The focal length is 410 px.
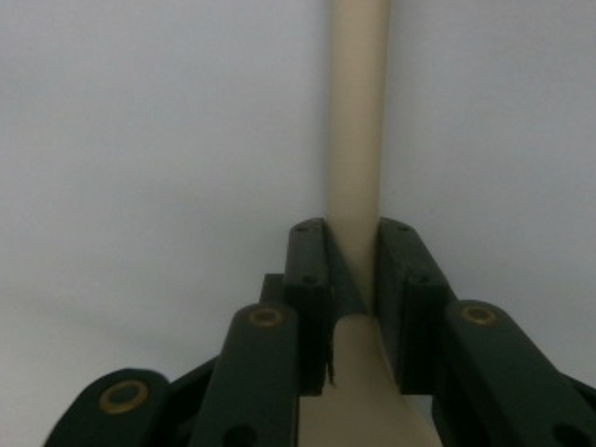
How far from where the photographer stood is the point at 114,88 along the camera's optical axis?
127 millimetres

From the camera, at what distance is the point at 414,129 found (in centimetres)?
11.6

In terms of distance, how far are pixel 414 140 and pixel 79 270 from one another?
114mm

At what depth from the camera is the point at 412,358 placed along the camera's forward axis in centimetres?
7.6

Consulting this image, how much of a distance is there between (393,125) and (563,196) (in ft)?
0.165

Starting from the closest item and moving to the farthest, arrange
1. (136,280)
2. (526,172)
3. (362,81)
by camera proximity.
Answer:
(362,81), (526,172), (136,280)

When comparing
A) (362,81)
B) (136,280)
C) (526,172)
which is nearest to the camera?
(362,81)

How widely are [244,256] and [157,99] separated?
0.180 ft

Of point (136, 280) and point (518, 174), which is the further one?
point (136, 280)

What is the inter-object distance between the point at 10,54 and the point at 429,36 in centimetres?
13.0

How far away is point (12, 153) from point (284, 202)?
3.60 inches

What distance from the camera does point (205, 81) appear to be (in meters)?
0.122

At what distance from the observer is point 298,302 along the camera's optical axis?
74 millimetres

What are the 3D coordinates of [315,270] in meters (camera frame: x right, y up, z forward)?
(0.003, -0.009, 0.078)

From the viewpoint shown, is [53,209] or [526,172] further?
[53,209]

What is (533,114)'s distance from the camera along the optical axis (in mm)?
107

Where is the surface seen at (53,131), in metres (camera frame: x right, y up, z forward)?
(-0.078, 0.029, 0.131)

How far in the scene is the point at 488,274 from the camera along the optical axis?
0.118 metres

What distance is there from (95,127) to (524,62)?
0.416 feet

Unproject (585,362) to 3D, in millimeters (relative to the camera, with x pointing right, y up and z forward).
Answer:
(86, -41, 117)

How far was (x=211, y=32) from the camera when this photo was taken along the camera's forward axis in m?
0.120

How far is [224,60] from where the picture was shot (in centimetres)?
12.0
